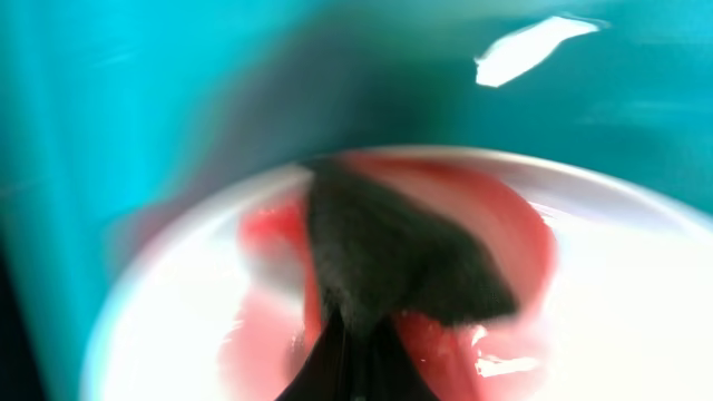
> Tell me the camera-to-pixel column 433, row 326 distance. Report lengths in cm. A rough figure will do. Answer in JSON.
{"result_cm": 10}
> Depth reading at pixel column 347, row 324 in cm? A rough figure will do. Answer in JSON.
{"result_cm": 8}
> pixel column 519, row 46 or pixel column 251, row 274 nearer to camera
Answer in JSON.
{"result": "pixel column 519, row 46"}
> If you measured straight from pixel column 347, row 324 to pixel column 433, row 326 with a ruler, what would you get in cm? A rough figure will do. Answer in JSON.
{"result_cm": 3}
